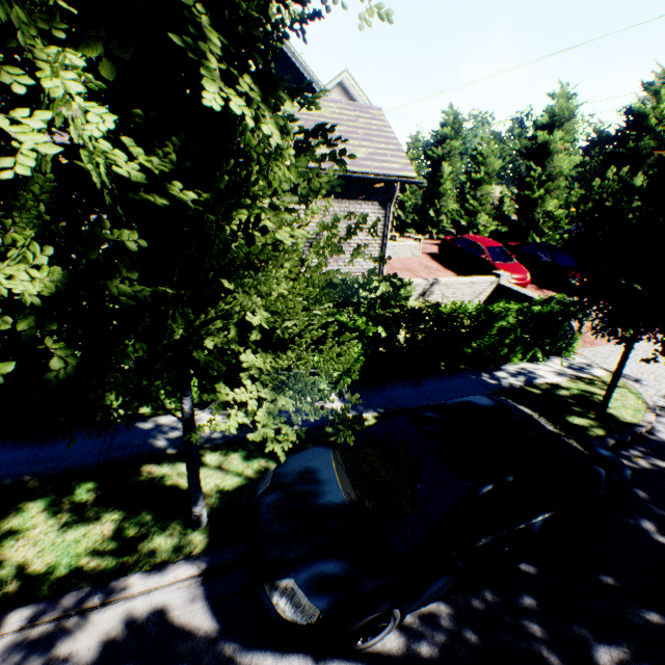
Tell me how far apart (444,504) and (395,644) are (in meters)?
1.54

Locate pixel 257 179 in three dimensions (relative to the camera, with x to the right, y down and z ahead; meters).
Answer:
(-0.38, -0.78, 1.69)

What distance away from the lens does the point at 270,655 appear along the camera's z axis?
10.7 ft

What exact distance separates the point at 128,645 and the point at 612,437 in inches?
329

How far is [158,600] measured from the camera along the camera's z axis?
3.66 meters

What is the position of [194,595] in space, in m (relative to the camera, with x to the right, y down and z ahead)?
(-1.54, 2.95, 3.72)

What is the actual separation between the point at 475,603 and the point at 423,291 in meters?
9.68

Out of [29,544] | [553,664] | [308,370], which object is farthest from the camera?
[29,544]

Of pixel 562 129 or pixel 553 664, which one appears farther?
pixel 562 129

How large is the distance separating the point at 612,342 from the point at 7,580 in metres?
16.1

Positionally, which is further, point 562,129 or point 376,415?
point 562,129

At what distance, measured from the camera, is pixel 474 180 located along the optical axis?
27375mm

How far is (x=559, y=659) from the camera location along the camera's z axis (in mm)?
3369

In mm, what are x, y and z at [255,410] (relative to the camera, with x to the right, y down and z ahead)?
(-793, 804, 3408)

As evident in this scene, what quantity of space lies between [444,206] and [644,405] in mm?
29301

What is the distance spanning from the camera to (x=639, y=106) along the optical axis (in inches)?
653

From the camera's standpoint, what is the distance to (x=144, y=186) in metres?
1.96

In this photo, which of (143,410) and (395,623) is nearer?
(395,623)

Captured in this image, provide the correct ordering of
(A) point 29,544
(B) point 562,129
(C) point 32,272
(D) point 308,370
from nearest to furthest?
(C) point 32,272 → (D) point 308,370 → (A) point 29,544 → (B) point 562,129

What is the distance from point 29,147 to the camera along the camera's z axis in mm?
1386

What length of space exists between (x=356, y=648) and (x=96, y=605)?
2791 millimetres

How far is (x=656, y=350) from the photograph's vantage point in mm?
6156

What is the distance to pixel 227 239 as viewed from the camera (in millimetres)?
2643
